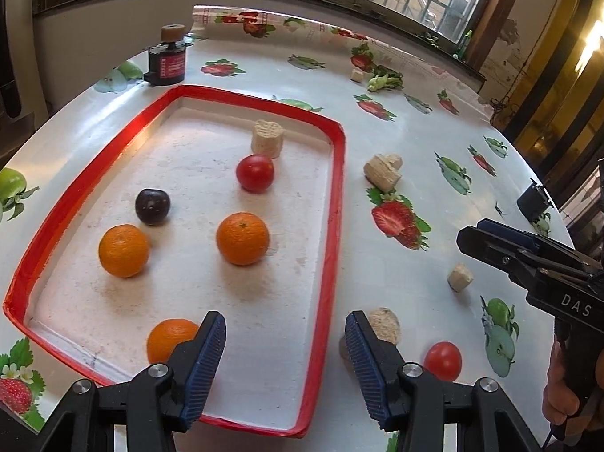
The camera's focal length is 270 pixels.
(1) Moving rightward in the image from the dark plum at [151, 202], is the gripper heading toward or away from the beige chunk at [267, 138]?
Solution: toward
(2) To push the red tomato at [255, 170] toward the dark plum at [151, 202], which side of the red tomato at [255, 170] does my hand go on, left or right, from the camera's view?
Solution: right
